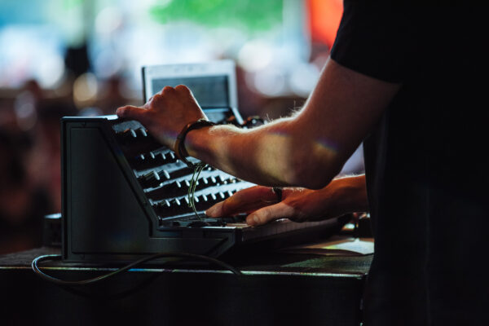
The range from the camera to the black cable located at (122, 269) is one hundred sixty-nine centimetres.
